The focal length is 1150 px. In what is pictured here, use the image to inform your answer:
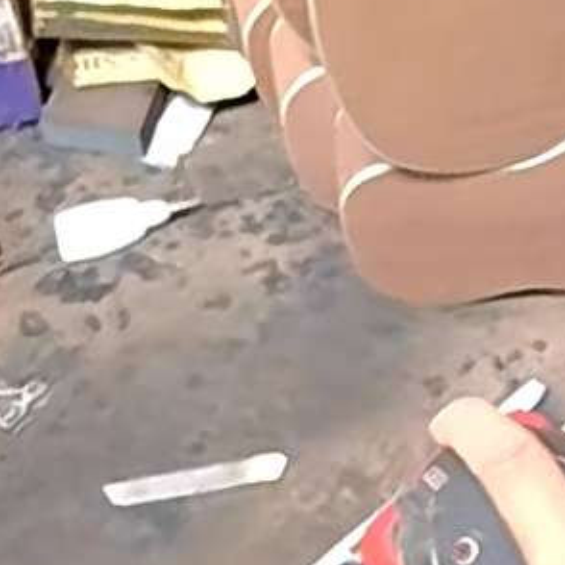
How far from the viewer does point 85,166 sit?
789mm

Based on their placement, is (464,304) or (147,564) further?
(464,304)

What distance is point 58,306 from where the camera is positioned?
735 millimetres

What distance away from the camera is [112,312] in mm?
729

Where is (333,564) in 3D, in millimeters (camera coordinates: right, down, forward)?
(20, 111, 454)

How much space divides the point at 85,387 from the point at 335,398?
0.496ft

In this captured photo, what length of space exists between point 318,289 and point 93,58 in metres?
0.230

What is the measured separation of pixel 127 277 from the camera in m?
0.740

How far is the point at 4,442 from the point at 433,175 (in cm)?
29.5

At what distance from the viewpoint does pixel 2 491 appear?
0.669 metres

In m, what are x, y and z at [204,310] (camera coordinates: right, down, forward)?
(-0.048, 0.017, 0.726)

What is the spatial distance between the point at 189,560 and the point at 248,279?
0.182 meters

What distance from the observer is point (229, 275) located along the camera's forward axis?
738 millimetres

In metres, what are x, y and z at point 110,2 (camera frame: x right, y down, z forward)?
(-0.114, -0.187, 0.777)

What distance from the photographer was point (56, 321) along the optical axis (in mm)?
728

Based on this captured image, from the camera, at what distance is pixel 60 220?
0.764 metres

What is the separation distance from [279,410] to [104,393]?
107 mm

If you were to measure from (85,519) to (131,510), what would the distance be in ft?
0.085

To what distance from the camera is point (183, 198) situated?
77.4 centimetres
